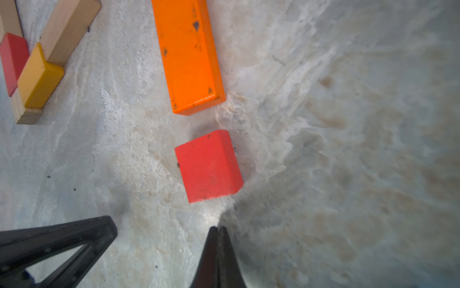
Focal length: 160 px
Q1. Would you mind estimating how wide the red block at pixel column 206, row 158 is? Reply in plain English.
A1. Around 0.031 metres across.

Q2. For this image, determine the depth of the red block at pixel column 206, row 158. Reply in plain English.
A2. Around 0.084 metres.

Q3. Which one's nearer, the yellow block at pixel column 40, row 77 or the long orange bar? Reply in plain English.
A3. It looks like the long orange bar is nearer.

